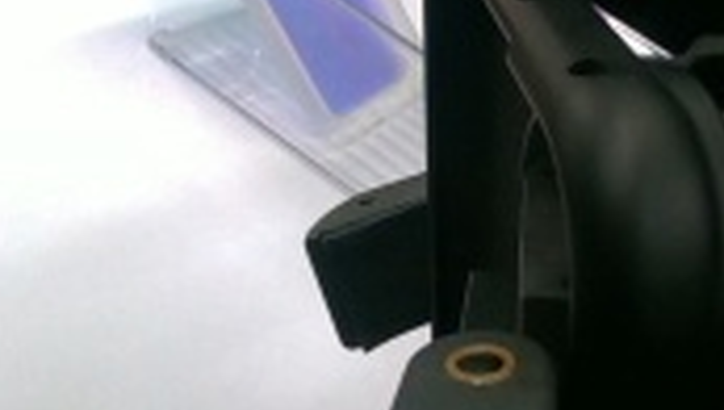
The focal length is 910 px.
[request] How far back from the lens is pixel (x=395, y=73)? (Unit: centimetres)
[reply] Around 38.4 cm
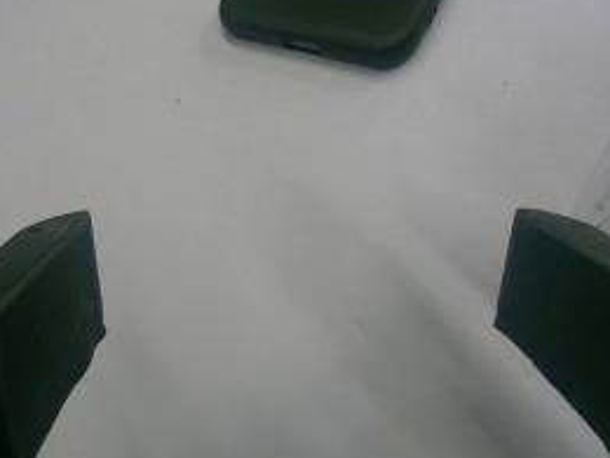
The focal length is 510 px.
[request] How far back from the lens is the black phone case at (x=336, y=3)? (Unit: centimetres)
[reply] Around 17.9 cm
